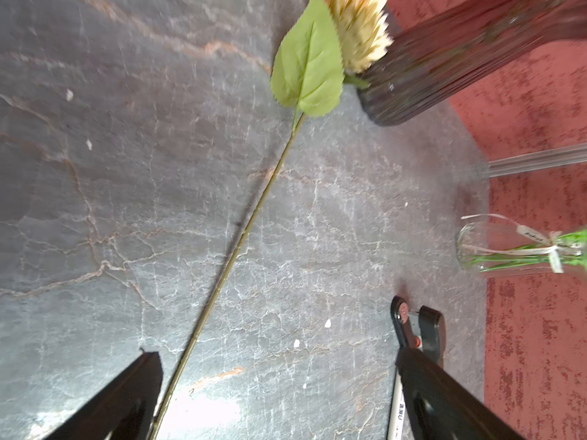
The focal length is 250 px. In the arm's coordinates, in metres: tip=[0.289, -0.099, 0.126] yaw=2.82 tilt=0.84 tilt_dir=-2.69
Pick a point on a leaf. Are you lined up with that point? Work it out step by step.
Leaf: pixel (307, 78)
Going straight down, the gripper lands at: (182, 303)
Gap right in the image: about 0.104 m
Gap up in the image: about 0.193 m
Image right, in the arm's axes = (cos(yaw), sin(yaw)) = (cos(2.82), sin(2.82)) = (-0.949, 0.316)
Image up, in the arm's axes = (-sin(yaw), cos(yaw)) = (-0.316, -0.949)
Move = gap right * image right + gap up * image up = 0.104 * (-0.949, 0.316) + 0.193 * (-0.316, -0.949) = (-0.160, -0.150) m
Target = tip + move = (0.289, -0.099) + (-0.160, -0.150) = (0.129, -0.249) m
Length of the move = sqrt((-0.160)^2 + (-0.150)^2) = 0.219 m
Lined up (within 0.02 m)? 0.219 >= 0.02, so no
